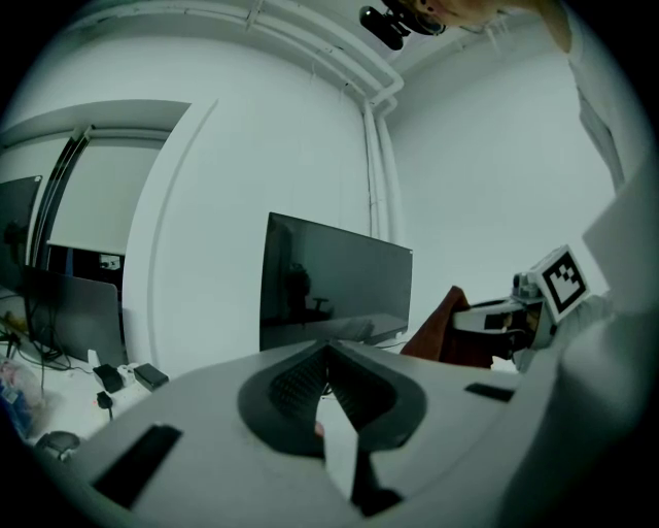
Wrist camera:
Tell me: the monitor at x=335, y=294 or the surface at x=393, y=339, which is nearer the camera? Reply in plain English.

Going with the monitor at x=335, y=294.

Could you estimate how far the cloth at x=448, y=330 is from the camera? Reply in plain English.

Maybe 18.3 cm.

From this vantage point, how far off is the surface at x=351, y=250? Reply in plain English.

I'd say 46.6 cm.

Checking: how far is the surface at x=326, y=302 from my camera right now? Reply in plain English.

Somewhere near 41.8 cm.

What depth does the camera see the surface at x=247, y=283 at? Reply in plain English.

Around 51.2 cm.

